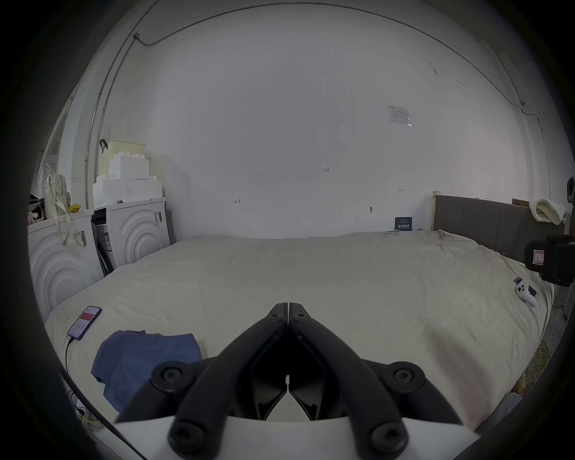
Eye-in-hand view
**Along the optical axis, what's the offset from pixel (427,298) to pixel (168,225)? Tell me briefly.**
Roughly 888 mm farther from the camera.

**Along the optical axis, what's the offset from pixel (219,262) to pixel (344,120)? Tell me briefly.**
Roughly 307 mm farther from the camera.

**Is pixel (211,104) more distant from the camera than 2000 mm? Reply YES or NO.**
NO

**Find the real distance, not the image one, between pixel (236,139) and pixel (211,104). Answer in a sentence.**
It's about 428 mm.

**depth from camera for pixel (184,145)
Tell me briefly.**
Roughly 1111 mm.

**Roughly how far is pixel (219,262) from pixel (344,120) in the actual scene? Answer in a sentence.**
It's about 1226 mm.

